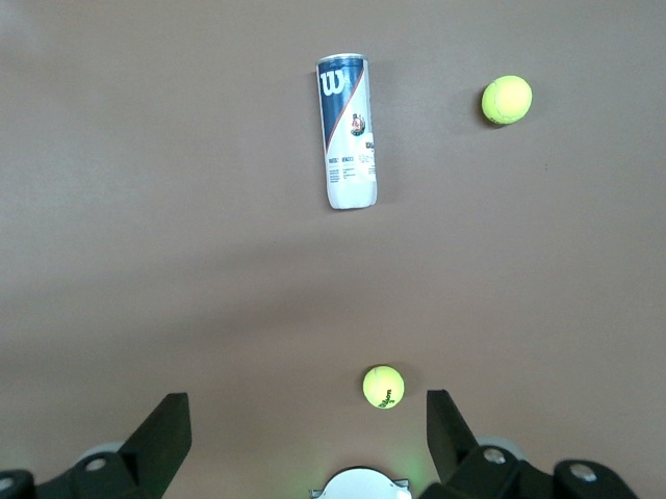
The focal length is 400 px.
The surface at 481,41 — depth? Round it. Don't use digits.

fifty-nine centimetres

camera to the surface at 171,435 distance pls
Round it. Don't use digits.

thirteen centimetres

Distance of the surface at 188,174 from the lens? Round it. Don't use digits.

sixty-five centimetres

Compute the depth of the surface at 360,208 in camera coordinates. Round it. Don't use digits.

sixty-five centimetres

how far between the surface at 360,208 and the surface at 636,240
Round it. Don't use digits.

forty-five centimetres

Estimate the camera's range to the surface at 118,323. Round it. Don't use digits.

seventy-one centimetres

